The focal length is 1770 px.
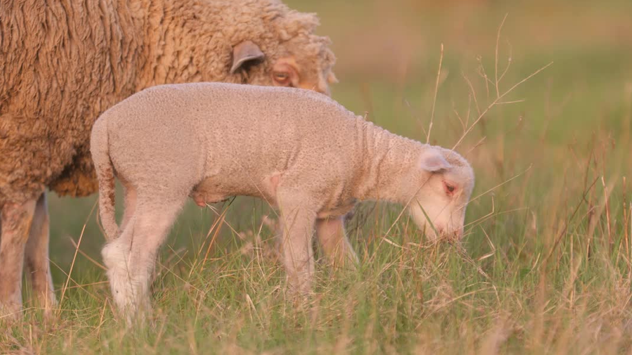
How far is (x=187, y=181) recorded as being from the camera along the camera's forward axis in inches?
310

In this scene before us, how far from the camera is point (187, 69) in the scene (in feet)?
33.0

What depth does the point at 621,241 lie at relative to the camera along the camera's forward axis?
8.69 meters

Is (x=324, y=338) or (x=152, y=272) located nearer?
(x=324, y=338)

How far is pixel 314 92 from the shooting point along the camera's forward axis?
8.46 m

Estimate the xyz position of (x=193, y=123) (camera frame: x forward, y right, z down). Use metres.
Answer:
(7.87, -0.55, -0.24)

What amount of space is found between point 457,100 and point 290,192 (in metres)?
18.7

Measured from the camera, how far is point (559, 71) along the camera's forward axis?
109ft

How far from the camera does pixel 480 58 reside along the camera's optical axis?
355 inches

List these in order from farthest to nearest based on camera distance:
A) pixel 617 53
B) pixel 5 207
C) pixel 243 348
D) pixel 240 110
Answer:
pixel 617 53 → pixel 5 207 → pixel 240 110 → pixel 243 348

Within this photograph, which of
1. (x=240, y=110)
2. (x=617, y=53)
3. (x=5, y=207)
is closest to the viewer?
(x=240, y=110)

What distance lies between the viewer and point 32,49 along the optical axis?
356 inches

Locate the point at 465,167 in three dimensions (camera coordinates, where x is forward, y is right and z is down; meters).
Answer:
(8.21, 0.69, -0.05)

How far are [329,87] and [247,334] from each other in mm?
4152

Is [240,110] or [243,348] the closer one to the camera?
[243,348]

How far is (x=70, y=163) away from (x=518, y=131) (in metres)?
3.62

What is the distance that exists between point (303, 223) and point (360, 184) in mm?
625

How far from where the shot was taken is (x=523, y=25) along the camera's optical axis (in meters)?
45.1

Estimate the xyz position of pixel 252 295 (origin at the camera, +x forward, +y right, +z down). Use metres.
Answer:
(7.88, -0.28, 0.52)

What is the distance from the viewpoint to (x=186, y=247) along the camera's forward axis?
10613 millimetres

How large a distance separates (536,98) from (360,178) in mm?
20104

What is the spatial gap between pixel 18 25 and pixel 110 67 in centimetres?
66

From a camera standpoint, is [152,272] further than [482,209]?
No
